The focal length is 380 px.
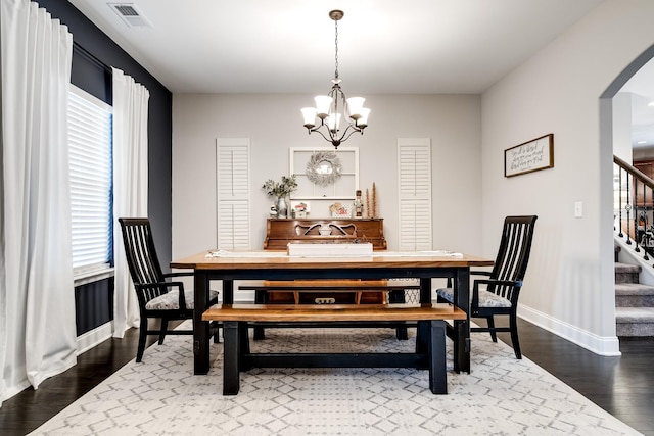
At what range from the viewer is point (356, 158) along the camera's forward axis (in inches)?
203

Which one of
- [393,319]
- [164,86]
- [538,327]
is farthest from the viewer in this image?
[164,86]

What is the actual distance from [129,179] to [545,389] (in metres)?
3.81

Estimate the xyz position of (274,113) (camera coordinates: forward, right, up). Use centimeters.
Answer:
(516, -71, 140)

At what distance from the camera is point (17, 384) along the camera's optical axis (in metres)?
2.36

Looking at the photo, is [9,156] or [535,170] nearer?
[9,156]

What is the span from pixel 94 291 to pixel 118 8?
2.35m

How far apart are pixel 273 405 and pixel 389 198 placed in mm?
3523

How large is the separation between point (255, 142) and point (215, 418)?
379cm

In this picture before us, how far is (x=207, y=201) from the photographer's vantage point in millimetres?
5152

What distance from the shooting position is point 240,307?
2.56m

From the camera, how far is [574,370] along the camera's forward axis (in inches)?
104

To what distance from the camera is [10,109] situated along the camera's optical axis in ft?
7.57

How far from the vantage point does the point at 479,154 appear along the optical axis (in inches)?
207

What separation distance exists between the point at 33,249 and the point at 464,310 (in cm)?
286

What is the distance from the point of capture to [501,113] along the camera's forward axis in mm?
4699

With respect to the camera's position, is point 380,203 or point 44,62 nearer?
point 44,62

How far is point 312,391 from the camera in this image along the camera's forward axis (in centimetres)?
232

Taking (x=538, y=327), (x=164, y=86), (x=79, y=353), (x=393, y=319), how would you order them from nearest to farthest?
(x=393, y=319) → (x=79, y=353) → (x=538, y=327) → (x=164, y=86)

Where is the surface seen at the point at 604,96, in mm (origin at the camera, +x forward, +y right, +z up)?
(3012, 2175, 953)

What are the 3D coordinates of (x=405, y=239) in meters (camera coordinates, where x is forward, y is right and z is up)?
(5.19, 1.06, -0.29)

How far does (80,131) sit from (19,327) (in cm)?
165
